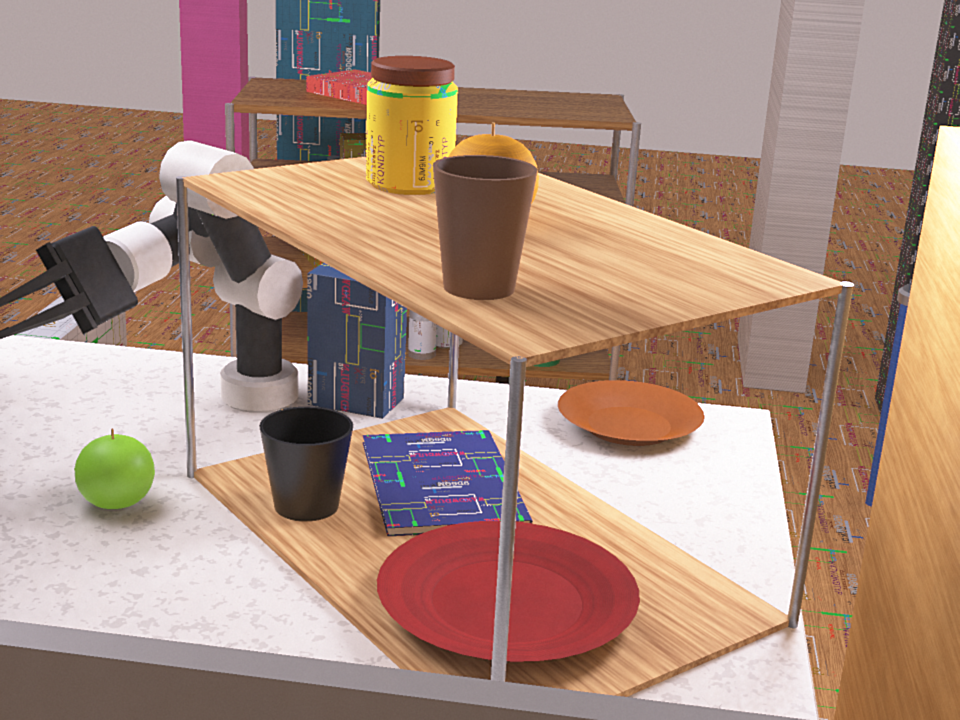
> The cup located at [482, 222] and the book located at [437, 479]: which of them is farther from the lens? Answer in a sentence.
The book, it's more distant.
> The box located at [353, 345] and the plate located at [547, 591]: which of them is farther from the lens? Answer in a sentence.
The box, it's more distant.
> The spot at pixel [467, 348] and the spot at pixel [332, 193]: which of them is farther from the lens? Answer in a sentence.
The spot at pixel [467, 348], it's more distant.
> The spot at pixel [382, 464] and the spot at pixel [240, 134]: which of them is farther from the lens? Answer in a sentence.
The spot at pixel [240, 134], it's more distant.
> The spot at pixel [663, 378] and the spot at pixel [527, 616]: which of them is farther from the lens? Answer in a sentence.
The spot at pixel [663, 378], it's more distant.
